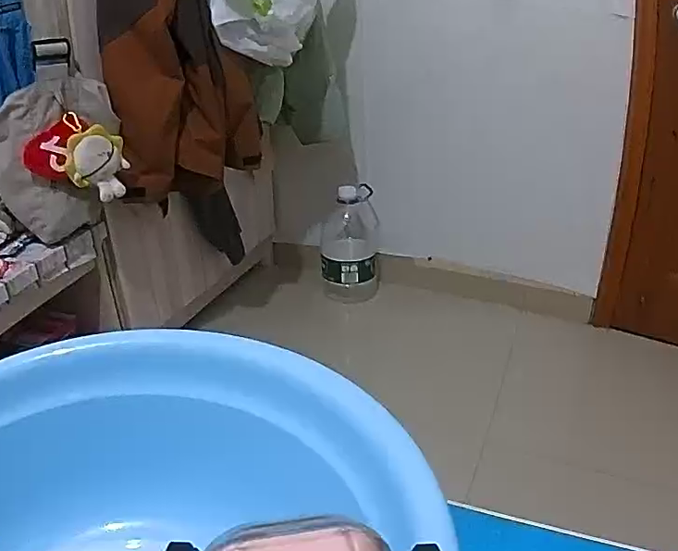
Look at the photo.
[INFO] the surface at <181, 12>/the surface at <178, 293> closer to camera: The surface at <181, 12>.
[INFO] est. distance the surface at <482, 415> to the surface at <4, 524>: 109.8 centimeters.
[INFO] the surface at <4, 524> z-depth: 22.9 centimeters.
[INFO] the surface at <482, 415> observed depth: 119.5 centimeters.
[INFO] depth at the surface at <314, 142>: 142.3 centimeters.
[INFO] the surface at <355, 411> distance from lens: 21.0 centimeters.
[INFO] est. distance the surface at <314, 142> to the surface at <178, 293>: 50.9 centimeters.
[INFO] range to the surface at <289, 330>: 150.0 centimeters.
